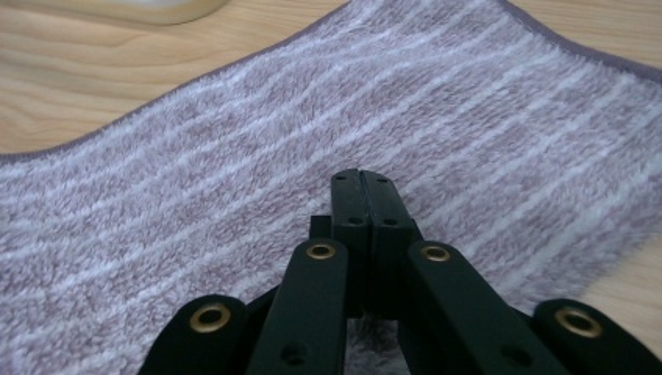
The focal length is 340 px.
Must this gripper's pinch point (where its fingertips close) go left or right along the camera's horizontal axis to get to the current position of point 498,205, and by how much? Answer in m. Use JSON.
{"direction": "right", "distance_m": 0.054}

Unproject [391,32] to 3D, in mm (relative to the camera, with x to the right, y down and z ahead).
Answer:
(31, -80, 175)

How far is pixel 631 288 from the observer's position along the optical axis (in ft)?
0.356

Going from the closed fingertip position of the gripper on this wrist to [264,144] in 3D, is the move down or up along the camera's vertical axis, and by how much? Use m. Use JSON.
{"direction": "up", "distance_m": 0.025}

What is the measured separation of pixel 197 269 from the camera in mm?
124

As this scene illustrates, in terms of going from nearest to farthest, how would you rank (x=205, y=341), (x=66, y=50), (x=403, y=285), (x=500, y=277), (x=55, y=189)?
(x=205, y=341)
(x=403, y=285)
(x=500, y=277)
(x=55, y=189)
(x=66, y=50)

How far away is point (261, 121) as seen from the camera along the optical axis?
15.3 cm

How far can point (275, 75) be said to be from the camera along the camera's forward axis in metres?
0.164

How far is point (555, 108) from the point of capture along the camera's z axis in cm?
14.5

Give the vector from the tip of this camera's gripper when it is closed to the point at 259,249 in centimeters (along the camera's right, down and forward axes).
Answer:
(-3.3, 1.5, 0.5)

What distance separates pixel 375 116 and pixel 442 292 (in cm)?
10.1

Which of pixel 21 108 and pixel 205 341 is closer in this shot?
pixel 205 341

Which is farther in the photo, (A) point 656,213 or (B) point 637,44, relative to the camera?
(B) point 637,44

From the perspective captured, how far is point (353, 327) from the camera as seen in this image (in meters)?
0.092

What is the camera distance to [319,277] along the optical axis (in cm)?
6.4

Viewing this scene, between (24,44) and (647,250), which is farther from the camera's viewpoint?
(24,44)

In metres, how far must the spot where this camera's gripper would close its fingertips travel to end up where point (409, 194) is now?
0.028

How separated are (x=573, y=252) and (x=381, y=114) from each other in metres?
0.088

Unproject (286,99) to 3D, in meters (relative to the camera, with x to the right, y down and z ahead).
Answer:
(-0.020, -0.041, 0.157)

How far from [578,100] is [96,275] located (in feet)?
0.681

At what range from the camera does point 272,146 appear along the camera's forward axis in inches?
5.74

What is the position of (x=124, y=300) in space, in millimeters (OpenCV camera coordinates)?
(-73, 40, 119)

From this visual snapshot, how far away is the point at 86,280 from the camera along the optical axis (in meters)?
0.123

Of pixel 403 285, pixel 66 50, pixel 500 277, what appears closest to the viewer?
pixel 403 285

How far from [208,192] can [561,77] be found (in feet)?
0.539

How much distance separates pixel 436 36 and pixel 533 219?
0.335ft

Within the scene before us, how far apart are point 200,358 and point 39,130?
0.560ft
